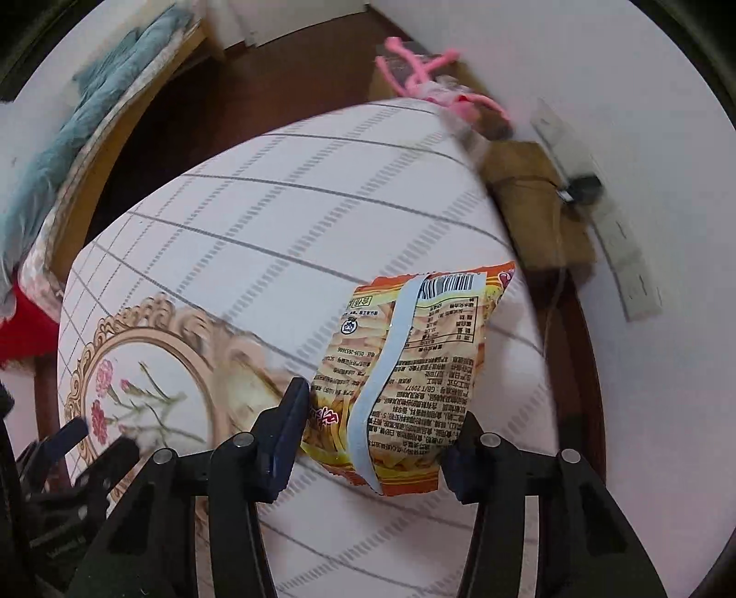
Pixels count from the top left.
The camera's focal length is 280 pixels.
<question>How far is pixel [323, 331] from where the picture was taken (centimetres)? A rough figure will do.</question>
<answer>16 cm</answer>
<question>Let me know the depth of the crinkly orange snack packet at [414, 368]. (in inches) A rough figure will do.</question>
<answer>3 in</answer>
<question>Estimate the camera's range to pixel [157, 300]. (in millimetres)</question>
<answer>196 mm</answer>
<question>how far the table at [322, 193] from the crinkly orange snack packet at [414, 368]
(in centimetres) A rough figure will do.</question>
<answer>15 cm</answer>
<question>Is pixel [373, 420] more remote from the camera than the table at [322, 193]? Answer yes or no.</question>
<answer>no</answer>
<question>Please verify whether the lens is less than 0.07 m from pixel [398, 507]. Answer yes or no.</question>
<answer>no</answer>
